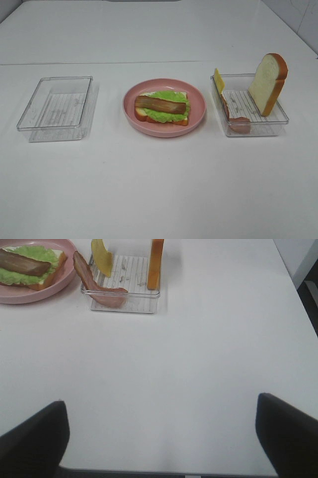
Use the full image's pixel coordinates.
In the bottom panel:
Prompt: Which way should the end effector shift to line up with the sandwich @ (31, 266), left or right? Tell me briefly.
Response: Should be left.

